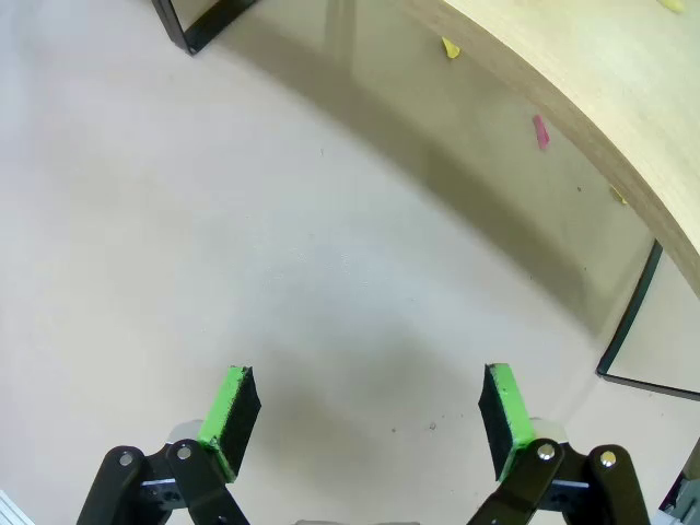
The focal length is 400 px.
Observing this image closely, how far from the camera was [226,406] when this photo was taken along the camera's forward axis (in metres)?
0.112

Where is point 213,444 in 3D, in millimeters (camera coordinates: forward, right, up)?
(95, -37, -47)

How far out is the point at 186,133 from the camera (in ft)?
0.808

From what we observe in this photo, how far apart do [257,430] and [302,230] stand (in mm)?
134

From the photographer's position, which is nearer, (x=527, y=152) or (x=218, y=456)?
(x=218, y=456)

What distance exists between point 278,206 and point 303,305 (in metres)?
0.066

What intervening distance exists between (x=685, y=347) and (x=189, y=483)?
0.420 m

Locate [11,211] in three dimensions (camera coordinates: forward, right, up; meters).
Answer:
(0.226, -0.269, 0.046)

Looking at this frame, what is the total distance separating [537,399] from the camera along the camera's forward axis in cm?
25.9

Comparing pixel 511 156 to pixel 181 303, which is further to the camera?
pixel 511 156

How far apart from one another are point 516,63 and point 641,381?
0.313 m

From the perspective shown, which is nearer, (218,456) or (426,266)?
(218,456)

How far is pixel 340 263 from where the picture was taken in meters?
0.251

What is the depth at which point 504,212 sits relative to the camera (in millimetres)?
267

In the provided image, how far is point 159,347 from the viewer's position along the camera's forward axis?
234mm

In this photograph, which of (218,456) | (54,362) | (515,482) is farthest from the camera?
(54,362)

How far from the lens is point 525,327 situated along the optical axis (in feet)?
0.860

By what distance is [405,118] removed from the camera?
10.37 inches

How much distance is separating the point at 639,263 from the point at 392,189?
230 millimetres

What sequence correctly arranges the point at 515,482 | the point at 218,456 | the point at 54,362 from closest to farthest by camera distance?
the point at 515,482 < the point at 218,456 < the point at 54,362

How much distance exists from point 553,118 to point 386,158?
159 millimetres

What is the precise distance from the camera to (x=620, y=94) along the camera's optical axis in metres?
0.101

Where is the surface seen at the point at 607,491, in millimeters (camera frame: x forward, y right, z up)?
(66, 58, -50)
